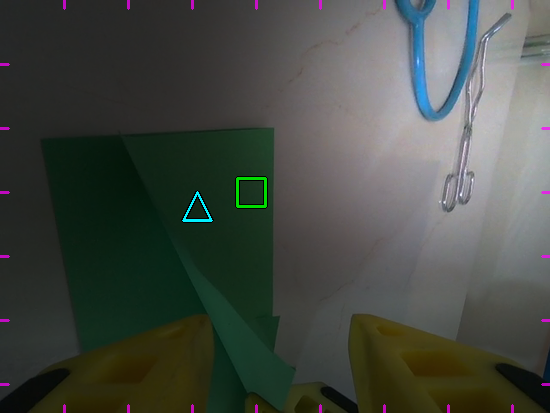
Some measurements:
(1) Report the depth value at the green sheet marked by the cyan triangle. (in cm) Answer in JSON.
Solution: {"value_cm": 14.7}
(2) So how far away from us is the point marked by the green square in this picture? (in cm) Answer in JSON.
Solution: {"value_cm": 16.9}
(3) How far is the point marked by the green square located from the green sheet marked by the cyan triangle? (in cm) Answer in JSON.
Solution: {"value_cm": 3.1}
